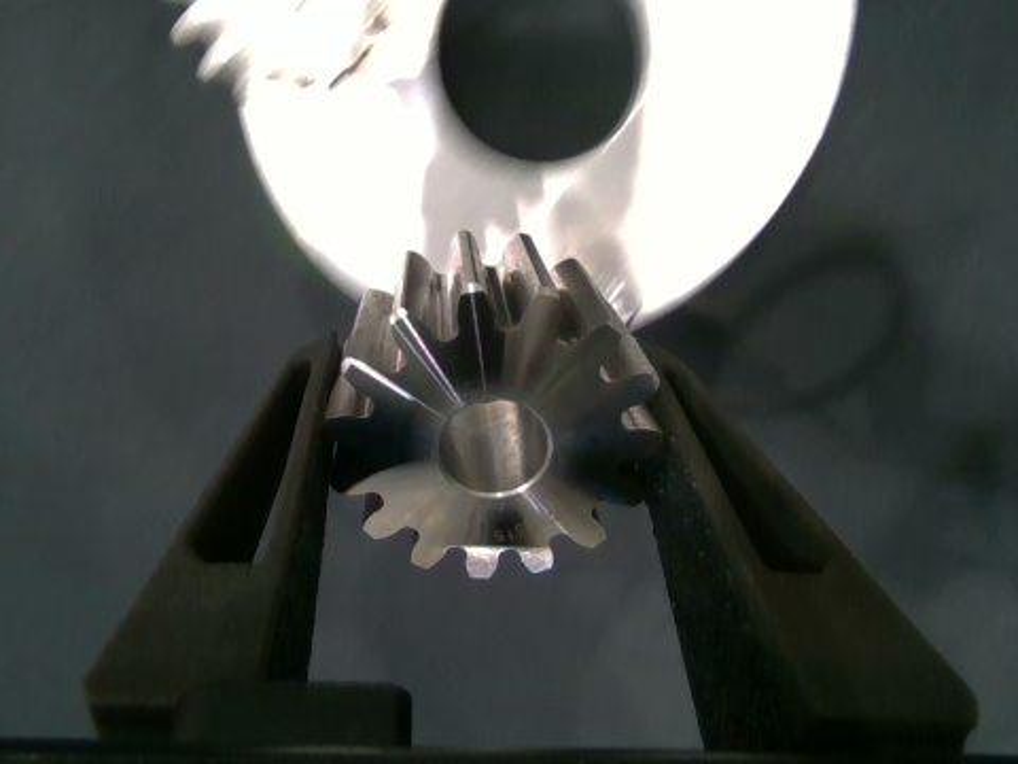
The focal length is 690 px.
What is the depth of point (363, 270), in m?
0.177
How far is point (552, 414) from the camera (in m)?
0.100
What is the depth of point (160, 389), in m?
0.200
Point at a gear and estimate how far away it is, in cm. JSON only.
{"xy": [497, 385], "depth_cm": 10.0}
